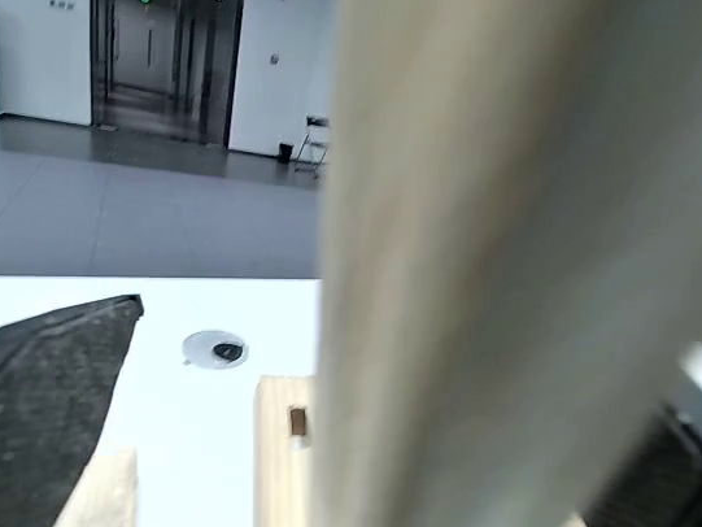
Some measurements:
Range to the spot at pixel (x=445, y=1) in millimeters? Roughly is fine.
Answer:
30 millimetres
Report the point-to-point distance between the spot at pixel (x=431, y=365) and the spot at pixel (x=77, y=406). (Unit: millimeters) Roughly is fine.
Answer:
74 millimetres
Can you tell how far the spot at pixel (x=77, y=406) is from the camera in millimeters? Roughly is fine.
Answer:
73 millimetres
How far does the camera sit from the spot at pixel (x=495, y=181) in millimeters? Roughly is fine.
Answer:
30 millimetres
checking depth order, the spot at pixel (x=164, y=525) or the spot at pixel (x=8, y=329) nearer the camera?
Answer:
the spot at pixel (x=8, y=329)
